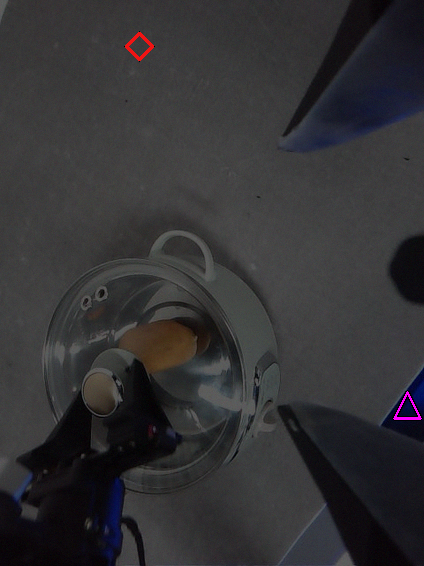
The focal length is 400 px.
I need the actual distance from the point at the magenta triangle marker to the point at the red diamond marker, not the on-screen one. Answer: 0.56m
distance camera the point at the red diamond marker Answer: 0.55m
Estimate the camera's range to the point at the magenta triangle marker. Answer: 0.44m
